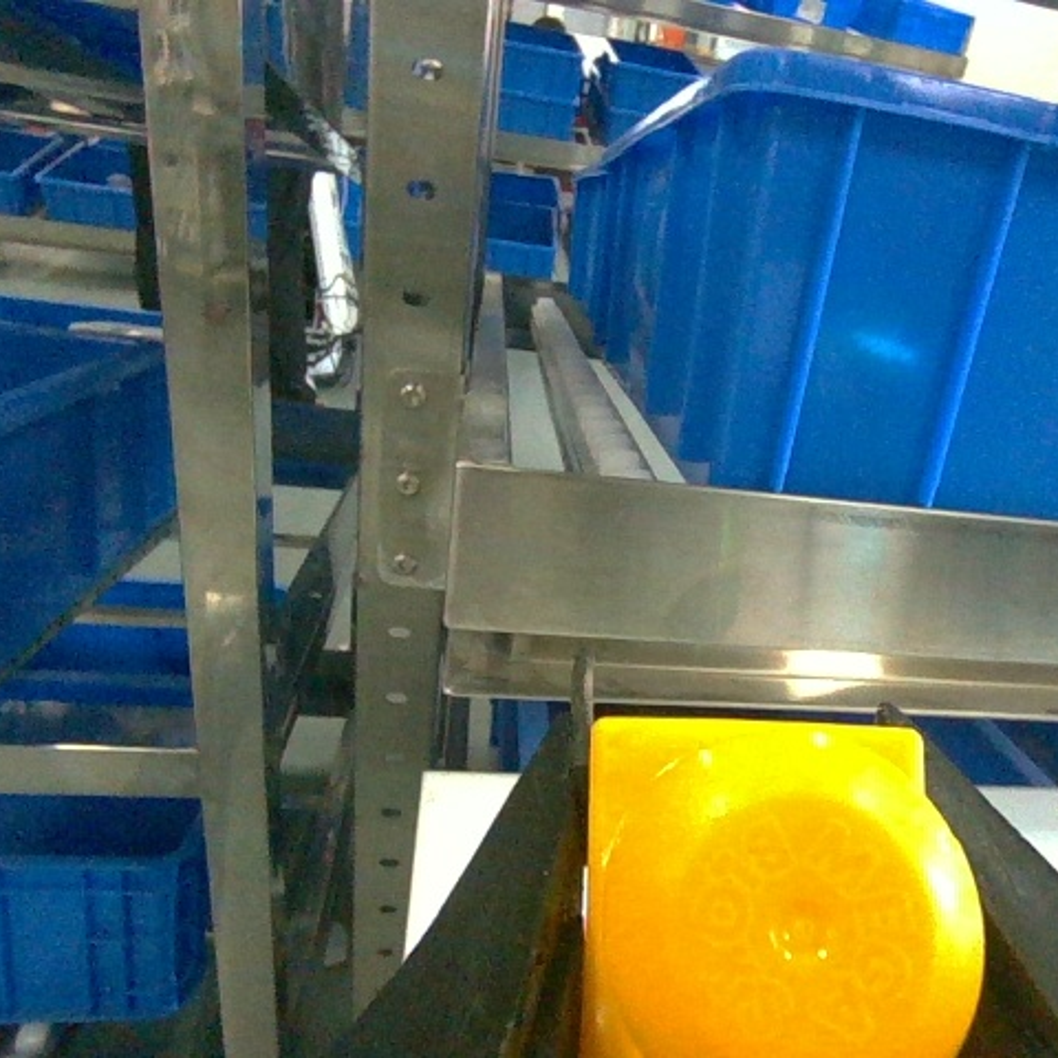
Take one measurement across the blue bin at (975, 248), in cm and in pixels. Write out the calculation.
Real size ≈ 15.7 cm
Edges: (949, 507), (992, 92)
Apparent size = √((992 − 949)² + (507 − 92)²) = 417 px
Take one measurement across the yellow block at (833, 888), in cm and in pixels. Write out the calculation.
Real size ≈ 2.8 cm
Edges: (589, 888), (975, 888)
Apparent size = 975 − 589 = 386 px
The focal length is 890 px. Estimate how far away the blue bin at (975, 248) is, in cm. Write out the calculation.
Distance = focal length × real size ÷ apparent size = 890 × 15.7 ÷ 417 = 33.5 cm
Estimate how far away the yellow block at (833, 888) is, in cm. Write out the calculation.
Distance = focal length × real size ÷ apparent size = 890 × 2.8 ÷ 386 = 6.5 cm
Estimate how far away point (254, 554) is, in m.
0.468
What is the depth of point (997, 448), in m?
0.361
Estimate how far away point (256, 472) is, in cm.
44.7
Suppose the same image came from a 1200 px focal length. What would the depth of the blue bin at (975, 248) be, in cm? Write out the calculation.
Distance = focal length × real size ÷ apparent size = 1200 × 15.7 ÷ 417 = 45.2 cm
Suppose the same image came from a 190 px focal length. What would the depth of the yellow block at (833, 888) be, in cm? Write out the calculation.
Distance = focal length × real size ÷ apparent size = 190 × 2.8 ÷ 386 = 1.4 cm
